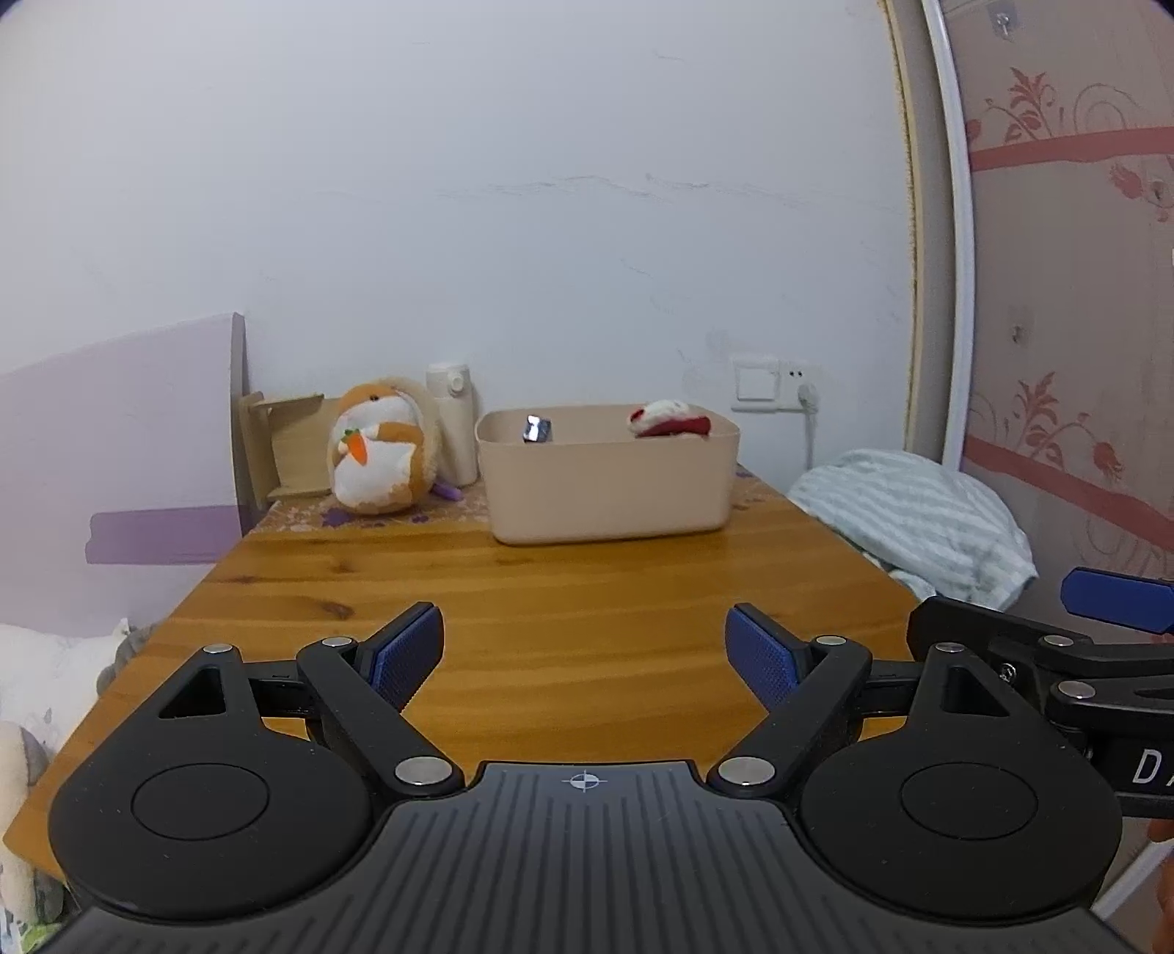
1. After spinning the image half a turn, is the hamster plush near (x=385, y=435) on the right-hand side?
Yes.
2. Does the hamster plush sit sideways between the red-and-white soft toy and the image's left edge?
Yes.
